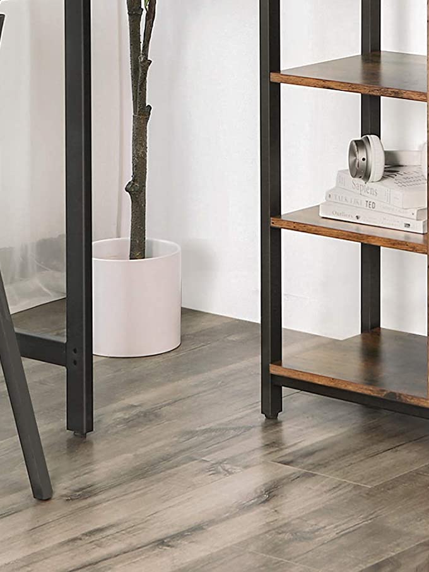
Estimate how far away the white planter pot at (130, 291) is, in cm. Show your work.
Edge pixels: (125, 238), (125, 358)
Physical span ≈ 29.0 cm
Apparent span = 358 − 238 = 120 px
Focal length ≈ 2750 px
Distance from the camera = focal length × physical span ÷ apparent span = 2750 × 29.0 ÷ 120 = 664.6 cm
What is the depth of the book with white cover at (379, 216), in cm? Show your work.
Edge pixels: (319, 210), (426, 222)
Physical span ≈ 22.5 cm
Apparent span = √((426 − 319)² + (222 − 210)²) = 108 px
Distance from the camera = focal length × physical span ÷ apparent span = 2750 × 22.5 ÷ 108 = 572.9 cm
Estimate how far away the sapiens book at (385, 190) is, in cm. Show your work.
Edge pixels: (333, 189), (426, 189)
Physical span ≈ 19.5 cm
Apparent span = 426 − 333 = 93 px
Distance from the camera = focal length × physical span ÷ apparent span = 2750 × 19.5 ÷ 93 = 576.6 cm
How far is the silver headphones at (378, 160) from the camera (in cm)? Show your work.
Edge pixels: (347, 158), (426, 158)
Physical span ≈ 16.7 cm
Apparent span = 426 − 347 = 79 px
Distance from the camera = focal length × physical span ÷ apparent span = 2750 × 16.7 ÷ 79 = 581.3 cm
